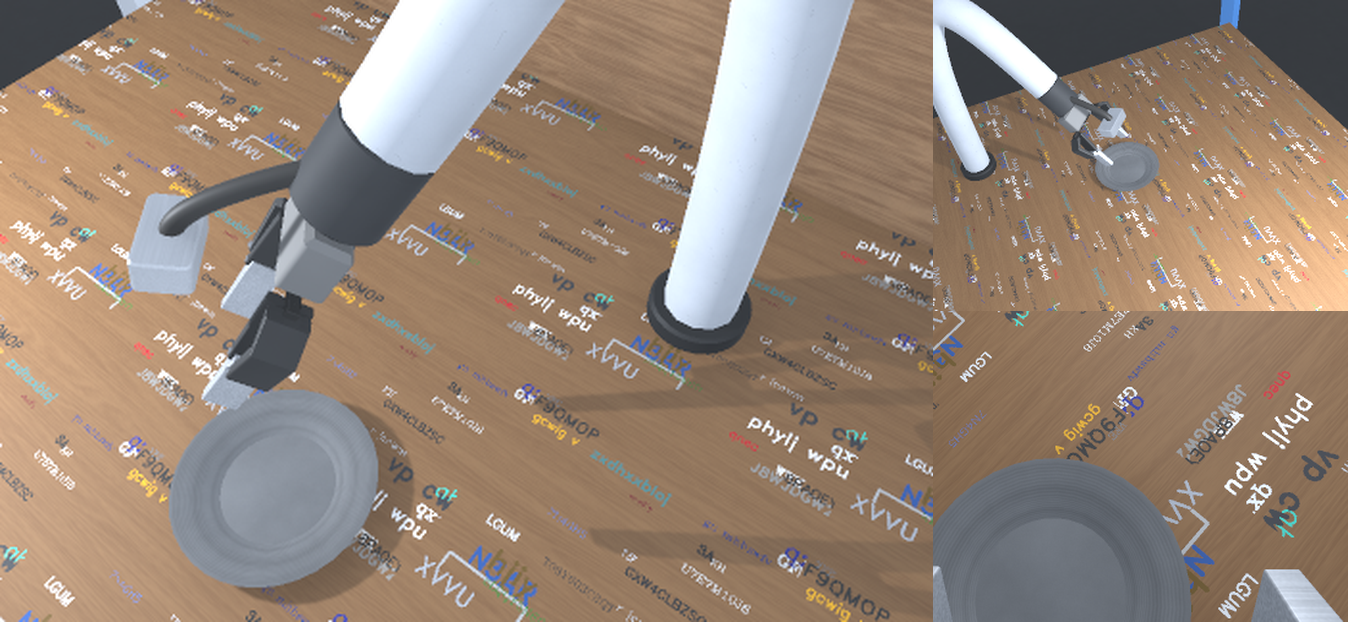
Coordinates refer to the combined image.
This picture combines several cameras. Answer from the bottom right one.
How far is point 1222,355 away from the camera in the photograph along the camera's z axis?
0.25 metres

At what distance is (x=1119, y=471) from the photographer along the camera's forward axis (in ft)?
0.74

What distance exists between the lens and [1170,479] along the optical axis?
22.5 cm

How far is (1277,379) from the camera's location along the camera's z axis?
0.24 metres

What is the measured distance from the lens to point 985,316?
264mm

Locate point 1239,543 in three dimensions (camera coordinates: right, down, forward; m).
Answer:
(0.059, 0.046, 0.213)

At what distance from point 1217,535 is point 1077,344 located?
0.17 metres

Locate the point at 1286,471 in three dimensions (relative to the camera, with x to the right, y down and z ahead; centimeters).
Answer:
(9.0, 0.3, 22.5)

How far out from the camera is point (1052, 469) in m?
0.21

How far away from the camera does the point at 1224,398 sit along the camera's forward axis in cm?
24.0

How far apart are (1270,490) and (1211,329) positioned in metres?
0.12

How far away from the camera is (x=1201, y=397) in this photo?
24.0cm

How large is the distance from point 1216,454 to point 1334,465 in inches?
2.76

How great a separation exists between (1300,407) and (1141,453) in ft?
0.35

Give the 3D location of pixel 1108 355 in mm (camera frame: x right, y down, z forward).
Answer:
(-23, -80, 251)

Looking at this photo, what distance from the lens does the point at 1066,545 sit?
210 mm
